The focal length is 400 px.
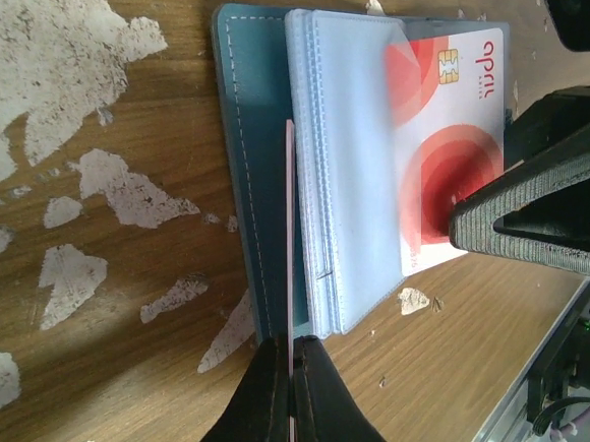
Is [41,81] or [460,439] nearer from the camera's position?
[41,81]

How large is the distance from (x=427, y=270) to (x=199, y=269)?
12.6cm

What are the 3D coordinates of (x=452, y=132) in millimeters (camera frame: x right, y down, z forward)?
(58, -33, 148)

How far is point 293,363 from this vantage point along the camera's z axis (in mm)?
81

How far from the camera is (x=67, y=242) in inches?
3.34

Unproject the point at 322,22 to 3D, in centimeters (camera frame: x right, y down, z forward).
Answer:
(0.7, -5.2, 10.4)

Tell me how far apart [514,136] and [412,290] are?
80 mm

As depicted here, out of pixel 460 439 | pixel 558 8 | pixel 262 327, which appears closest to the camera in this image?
pixel 262 327

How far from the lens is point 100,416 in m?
0.09

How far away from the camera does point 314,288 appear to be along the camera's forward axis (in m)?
0.12

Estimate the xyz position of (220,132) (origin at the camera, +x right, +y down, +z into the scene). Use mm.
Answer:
(-20, -24, 107)

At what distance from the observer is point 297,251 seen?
4.64 inches

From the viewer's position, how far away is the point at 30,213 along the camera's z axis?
0.08 metres

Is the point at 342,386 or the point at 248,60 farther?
the point at 248,60

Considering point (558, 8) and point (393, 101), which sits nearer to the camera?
point (393, 101)

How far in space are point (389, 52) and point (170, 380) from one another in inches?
4.68

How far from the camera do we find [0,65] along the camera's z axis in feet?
0.24

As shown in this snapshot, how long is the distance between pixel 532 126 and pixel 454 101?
4.6 centimetres

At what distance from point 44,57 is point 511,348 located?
13.00 inches

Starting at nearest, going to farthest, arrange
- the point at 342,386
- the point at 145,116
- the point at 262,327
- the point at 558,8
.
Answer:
the point at 342,386
the point at 145,116
the point at 262,327
the point at 558,8

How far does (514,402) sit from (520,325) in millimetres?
68

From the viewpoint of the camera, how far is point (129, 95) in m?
0.09

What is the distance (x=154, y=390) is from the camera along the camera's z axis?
103 millimetres
